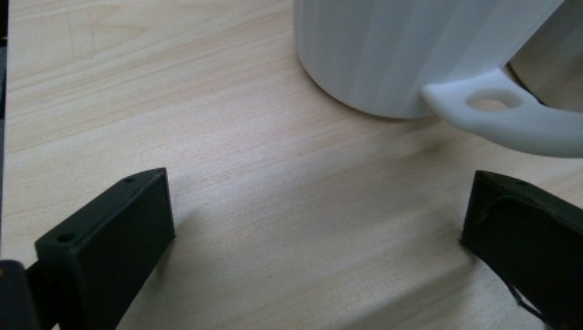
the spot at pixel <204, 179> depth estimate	104 millimetres
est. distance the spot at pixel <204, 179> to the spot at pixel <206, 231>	19 millimetres
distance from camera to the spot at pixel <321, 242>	94 millimetres
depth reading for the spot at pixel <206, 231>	96 millimetres
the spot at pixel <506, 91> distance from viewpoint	86 millimetres
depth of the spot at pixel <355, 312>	85 millimetres
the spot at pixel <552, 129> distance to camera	65 millimetres
